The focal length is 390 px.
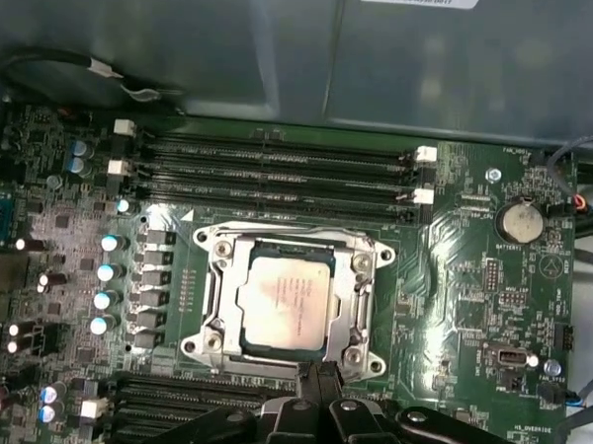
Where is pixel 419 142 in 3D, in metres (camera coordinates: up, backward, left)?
(0.041, -0.202, -0.063)

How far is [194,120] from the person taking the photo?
206 millimetres

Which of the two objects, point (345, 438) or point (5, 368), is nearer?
point (345, 438)

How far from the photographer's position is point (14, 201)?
203mm

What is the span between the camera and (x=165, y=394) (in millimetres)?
192

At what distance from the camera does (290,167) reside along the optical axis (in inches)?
7.90

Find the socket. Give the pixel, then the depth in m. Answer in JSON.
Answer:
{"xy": [286, 303], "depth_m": 0.190}

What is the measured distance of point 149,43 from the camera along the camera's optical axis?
143mm

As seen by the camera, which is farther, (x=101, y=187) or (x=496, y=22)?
(x=101, y=187)

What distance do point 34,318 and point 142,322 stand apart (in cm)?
6.0

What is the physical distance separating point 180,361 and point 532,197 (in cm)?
19.6

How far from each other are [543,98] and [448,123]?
43mm

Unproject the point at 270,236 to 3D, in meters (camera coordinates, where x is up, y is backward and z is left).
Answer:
(-0.007, -0.198, 0.013)

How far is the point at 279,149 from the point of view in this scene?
0.663 feet

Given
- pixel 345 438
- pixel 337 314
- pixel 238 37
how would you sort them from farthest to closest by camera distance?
pixel 337 314
pixel 238 37
pixel 345 438

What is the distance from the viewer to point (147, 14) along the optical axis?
0.124 metres

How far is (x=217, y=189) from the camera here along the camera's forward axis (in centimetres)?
20.2

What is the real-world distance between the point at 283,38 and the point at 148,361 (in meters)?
0.163
